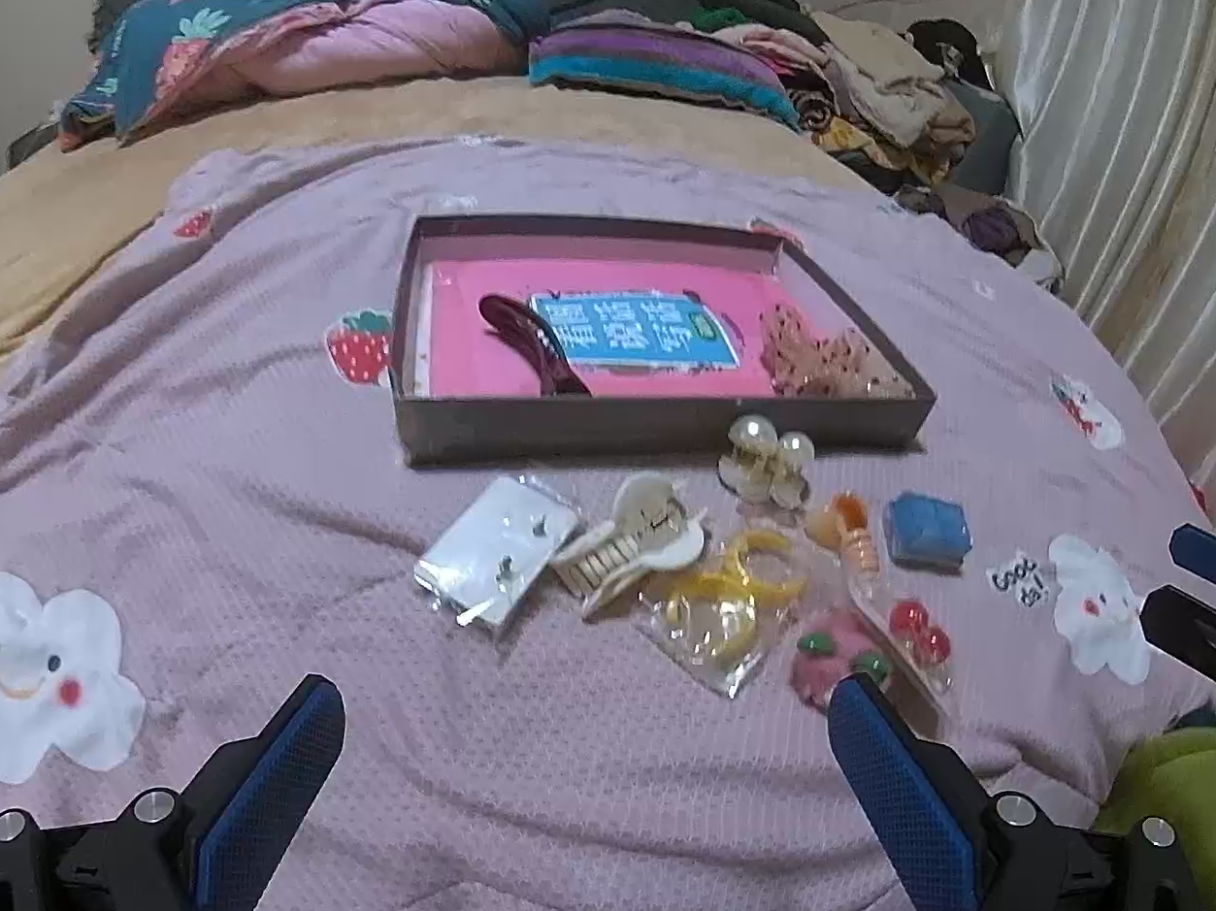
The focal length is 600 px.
Q1. If the two vertical halves of the frame changed places, would the beige dotted scrunchie at (827, 358) be found to the right of the centre line?
A1. no

Q2. Which way would you flick the white earring card at (492, 562), left or right from the camera's view, to shrink its gap to the beige dotted scrunchie at (827, 358)?
A2. right

Q3. Which way would a fan aimed from the pearl clip at (769, 462) at the white earring card at (492, 562) push the air, left or right as seen by the camera?
A3. left

Q4. If you extend the line from the pearl clip at (769, 462) through the dark red hair clip at (531, 343) beyond the dark red hair clip at (531, 343), does it keep heading left or right horizontally?
A4. left

